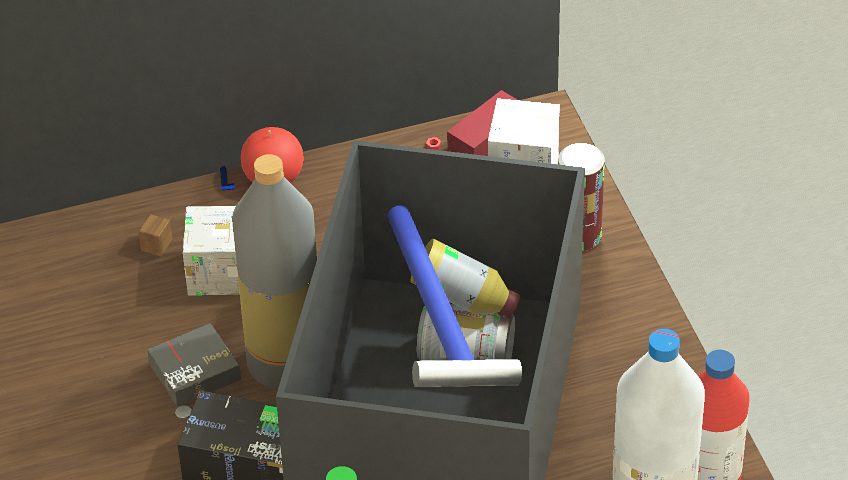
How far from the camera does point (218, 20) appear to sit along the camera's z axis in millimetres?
3081

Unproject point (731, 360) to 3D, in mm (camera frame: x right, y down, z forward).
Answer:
(319, 125, 2702)

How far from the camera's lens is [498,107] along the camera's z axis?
116.52 inches

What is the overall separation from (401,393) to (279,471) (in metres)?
0.202

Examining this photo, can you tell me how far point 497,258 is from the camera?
9.769ft

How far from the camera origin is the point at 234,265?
9.841ft

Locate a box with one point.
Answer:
(194, 364)

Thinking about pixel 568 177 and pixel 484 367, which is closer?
pixel 484 367

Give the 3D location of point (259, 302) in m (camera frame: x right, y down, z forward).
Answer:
(-0.179, 0.068, 2.836)

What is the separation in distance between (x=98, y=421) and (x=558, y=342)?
1.730 feet

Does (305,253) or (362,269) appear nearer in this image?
(305,253)

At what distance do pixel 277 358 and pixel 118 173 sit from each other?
42.9 centimetres

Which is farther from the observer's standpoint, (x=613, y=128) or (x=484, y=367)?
(x=613, y=128)

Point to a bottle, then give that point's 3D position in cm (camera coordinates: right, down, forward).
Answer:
[272, 266], at (-16.2, 2.8, 278.9)

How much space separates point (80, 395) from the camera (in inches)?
115.47

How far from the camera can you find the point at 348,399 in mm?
2917

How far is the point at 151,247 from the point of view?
307.5 cm

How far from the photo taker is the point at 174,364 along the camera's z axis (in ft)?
9.603

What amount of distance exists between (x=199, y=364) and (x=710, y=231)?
4.707ft
